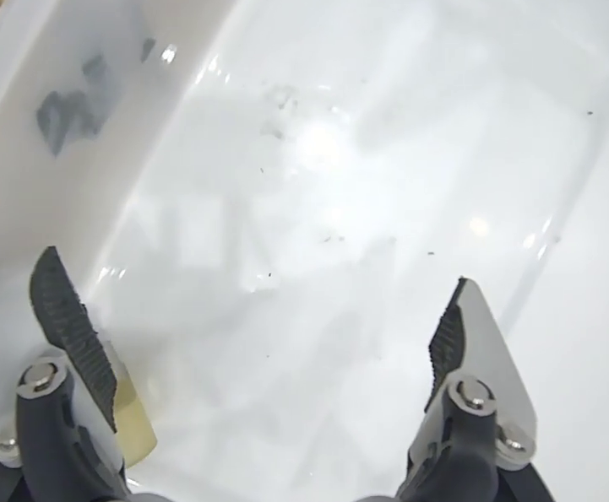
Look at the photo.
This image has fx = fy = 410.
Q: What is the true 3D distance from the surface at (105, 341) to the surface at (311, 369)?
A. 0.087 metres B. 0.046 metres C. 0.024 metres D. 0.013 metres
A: A.
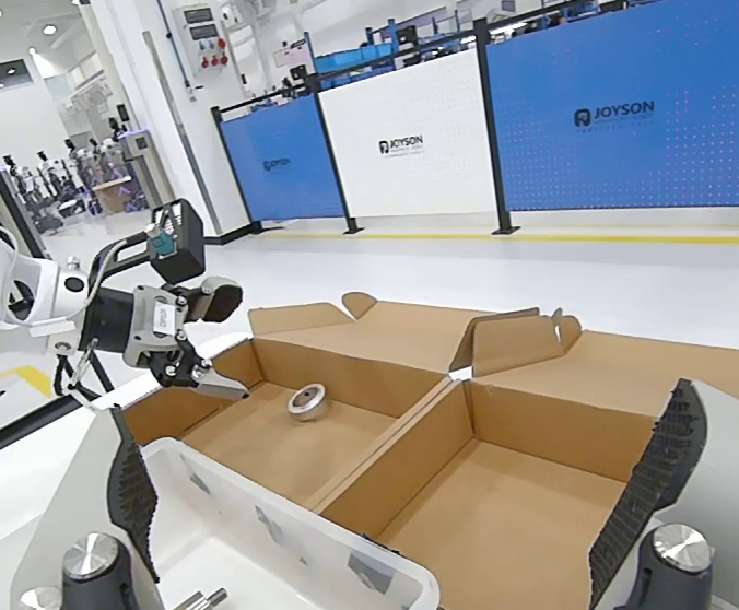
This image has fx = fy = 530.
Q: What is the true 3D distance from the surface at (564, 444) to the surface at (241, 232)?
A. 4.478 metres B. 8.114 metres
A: A.
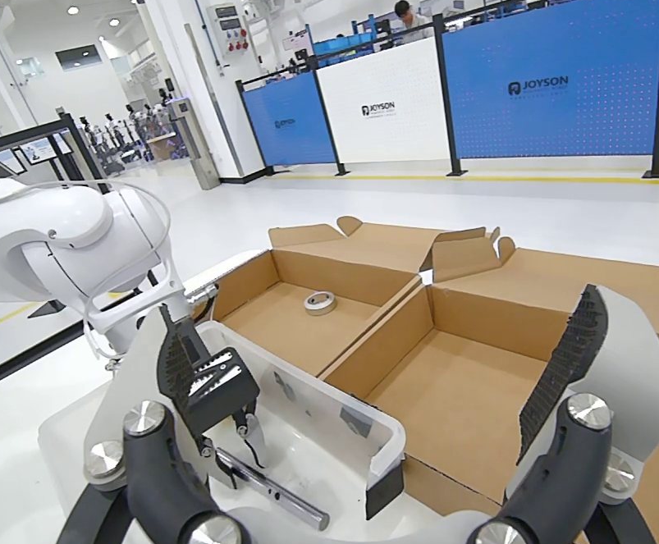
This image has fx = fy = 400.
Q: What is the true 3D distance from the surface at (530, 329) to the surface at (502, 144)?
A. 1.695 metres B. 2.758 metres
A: B.
